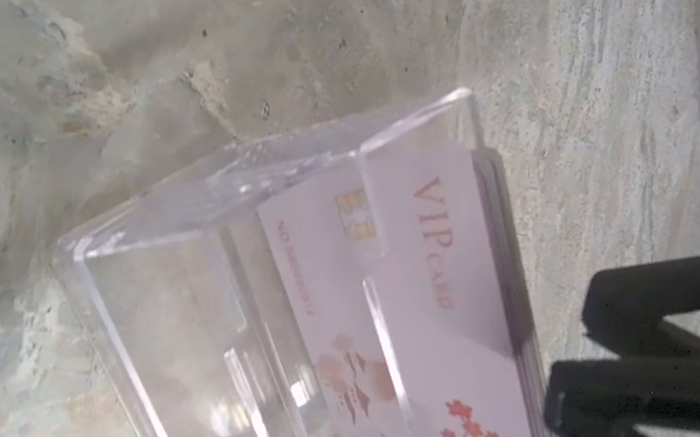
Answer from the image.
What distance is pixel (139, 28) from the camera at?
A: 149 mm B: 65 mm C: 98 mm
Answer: A
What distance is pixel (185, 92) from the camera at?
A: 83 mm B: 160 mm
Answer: B
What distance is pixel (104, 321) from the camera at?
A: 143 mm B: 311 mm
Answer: A
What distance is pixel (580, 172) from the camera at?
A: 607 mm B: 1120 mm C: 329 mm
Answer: C
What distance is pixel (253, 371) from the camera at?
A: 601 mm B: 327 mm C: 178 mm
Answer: C
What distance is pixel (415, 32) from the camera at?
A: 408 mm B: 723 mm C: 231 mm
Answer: C
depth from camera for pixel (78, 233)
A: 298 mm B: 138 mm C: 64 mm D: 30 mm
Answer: B
